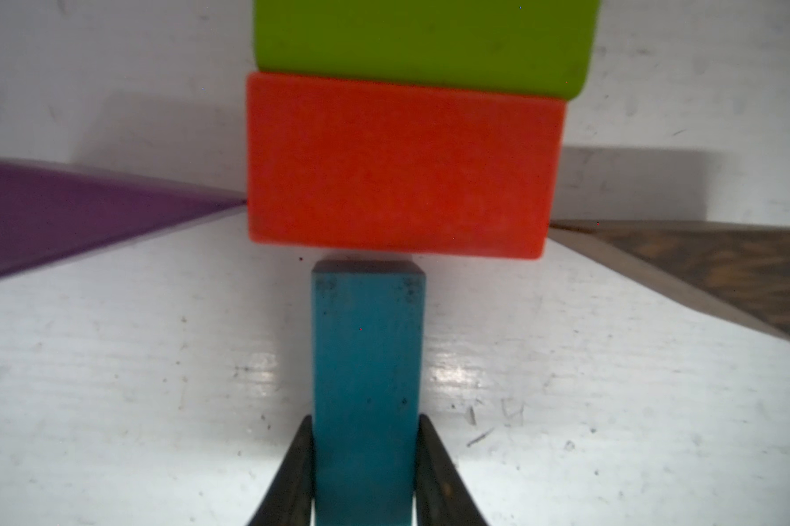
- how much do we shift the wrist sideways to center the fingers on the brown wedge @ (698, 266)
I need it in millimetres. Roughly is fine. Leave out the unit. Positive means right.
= 70
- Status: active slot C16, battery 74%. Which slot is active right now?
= The active slot is C16.
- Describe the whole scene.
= Several coloured blocks lie on a scuffed white surface, with a red block near the middle and a green one just above it. A purple wedge points in from the left and a brown one from the right. At the bottom, dark gripper tips are on either side of a blue block.
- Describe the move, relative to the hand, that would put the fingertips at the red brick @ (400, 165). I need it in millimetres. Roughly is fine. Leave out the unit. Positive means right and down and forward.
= [7, -77, -5]
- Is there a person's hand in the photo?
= No, there isn't one.
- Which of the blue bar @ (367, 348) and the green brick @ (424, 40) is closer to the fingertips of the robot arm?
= blue bar
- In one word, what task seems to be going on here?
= Arranging
